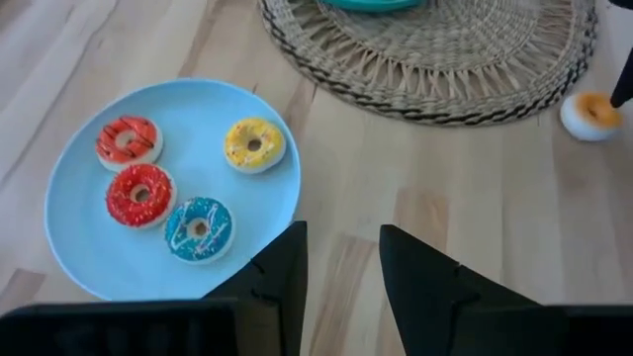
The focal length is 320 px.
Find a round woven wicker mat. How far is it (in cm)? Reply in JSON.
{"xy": [445, 49], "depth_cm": 34.0}
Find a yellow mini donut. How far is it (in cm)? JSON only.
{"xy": [254, 144], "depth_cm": 28.0}
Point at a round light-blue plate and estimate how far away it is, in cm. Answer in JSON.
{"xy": [90, 248], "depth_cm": 23.3}
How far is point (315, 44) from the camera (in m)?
0.33
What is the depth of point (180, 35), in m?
0.34
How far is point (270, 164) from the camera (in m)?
0.27
